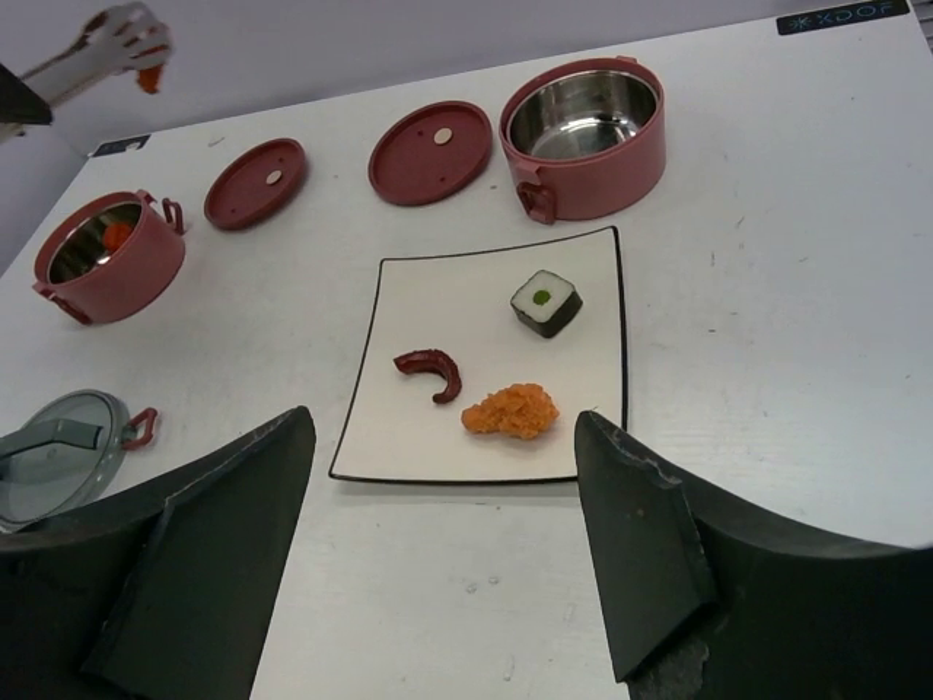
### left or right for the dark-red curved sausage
Left.

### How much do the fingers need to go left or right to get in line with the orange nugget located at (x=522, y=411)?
42 millimetres to the right.

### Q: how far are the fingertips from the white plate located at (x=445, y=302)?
Approximately 355 millimetres.

